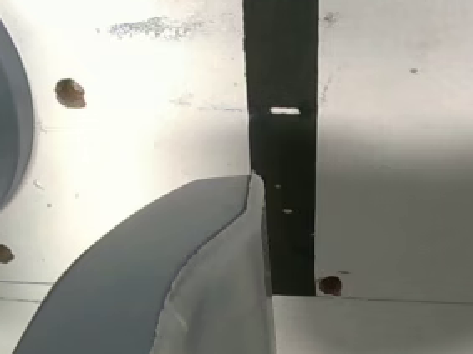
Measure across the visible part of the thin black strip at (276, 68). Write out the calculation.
Real span ≈ 1.9 cm
Endpoints: (246, 68), (316, 68)
Span in pixels = 316 - 246 = 70 px
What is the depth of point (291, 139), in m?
0.192
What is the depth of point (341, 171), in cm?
19.7
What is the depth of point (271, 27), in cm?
17.4
